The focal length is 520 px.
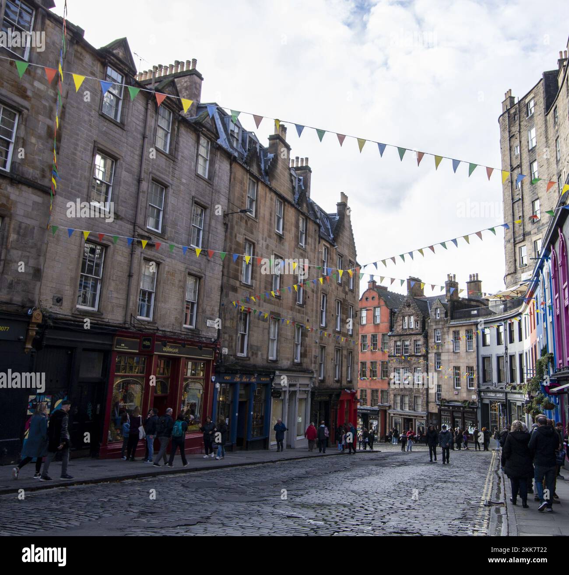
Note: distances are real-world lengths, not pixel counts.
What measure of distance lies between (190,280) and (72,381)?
711cm

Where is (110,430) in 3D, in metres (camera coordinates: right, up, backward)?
(-5.77, -4.73, -17.09)

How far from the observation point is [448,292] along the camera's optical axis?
51.4 meters

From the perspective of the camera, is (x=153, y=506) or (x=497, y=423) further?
(x=497, y=423)

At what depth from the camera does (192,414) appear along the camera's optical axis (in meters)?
21.2

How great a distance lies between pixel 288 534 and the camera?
7.25 m

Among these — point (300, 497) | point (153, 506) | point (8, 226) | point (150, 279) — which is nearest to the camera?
point (153, 506)

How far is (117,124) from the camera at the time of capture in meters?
18.0

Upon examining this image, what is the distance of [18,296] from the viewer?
46.6 ft

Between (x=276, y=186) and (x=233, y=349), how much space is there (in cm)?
1000

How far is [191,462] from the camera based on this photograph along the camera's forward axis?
17.6 meters

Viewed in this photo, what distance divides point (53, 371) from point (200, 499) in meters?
7.57

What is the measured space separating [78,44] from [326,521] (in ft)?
52.2

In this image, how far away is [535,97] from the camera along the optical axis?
150ft

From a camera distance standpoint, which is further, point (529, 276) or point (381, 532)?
point (529, 276)

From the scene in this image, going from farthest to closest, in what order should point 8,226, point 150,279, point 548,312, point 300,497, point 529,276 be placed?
1. point 529,276
2. point 548,312
3. point 150,279
4. point 8,226
5. point 300,497

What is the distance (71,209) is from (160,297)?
4.95 m

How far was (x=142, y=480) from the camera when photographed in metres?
13.1

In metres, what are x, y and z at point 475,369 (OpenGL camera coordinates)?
(18.32, -7.83, -49.31)

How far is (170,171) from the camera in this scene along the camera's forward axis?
20.5 metres

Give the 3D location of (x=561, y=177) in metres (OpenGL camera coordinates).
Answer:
(19.84, 7.86, -36.88)

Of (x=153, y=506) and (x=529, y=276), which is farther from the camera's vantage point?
(x=529, y=276)

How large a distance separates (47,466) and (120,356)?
6.74 meters
